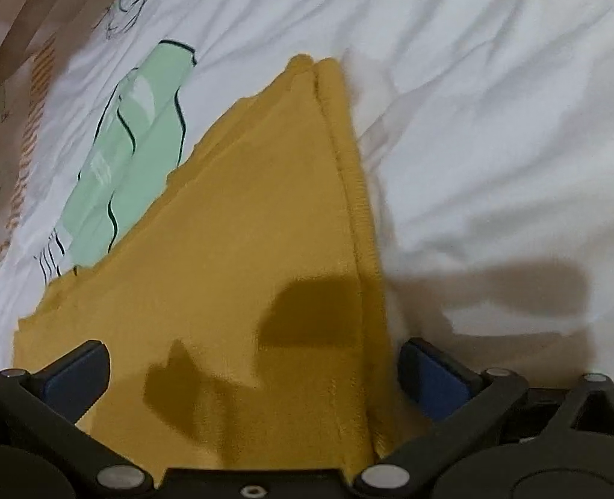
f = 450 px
### is the surface at 290,200 closer than 10 inches to the camera
Yes

### Compute the depth of the surface at 360,256 in camera coordinates. In inches, please.
5.6

### distance from camera to the surface at 246,47 in inches?
9.9

### How far is the surface at 365,325 from me, looking through this camera in inches?
5.3

### Tell me the distance from the viewpoint to the surface at 280,106. In inches, please.
7.5

### Please tell me the depth of the surface at 259,259 as seen from the camera. In inches, please.
6.8

### Roughly how far is the surface at 280,106 from the surface at 259,259 in the actual scene in inches?
2.8

